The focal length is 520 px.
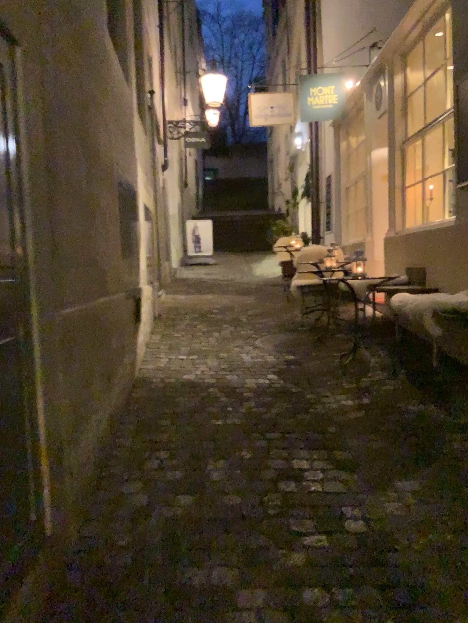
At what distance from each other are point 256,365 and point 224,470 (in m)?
1.84

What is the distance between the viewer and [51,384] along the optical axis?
176 cm

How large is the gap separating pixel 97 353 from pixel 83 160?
0.90m

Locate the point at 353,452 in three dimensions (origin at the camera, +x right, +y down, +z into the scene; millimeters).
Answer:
(631, 776, 2736)

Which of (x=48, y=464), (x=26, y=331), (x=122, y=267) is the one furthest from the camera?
(x=122, y=267)

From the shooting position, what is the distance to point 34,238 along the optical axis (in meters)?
1.61

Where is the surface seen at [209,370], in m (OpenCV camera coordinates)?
(-0.19, 0.52, 4.19)

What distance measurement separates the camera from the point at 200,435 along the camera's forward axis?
2928 mm

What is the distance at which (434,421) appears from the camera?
9.96ft

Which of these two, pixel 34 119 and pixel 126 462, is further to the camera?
pixel 126 462

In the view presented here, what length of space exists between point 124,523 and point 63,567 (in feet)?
1.09

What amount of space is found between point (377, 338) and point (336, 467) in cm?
244

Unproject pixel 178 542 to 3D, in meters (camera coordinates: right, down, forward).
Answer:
(-0.21, 0.90, 1.96)

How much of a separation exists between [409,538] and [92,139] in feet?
7.52

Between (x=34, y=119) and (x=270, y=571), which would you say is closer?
(x=34, y=119)

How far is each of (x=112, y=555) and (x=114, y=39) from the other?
126 inches

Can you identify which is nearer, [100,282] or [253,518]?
[253,518]

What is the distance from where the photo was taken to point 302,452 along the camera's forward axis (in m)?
2.73

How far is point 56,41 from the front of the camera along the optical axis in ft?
6.64

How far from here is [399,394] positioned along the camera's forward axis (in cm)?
351

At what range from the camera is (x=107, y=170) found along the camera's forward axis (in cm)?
301

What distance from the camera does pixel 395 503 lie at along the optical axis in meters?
2.24

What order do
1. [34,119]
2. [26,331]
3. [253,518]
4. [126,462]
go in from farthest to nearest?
[126,462] → [253,518] → [34,119] → [26,331]
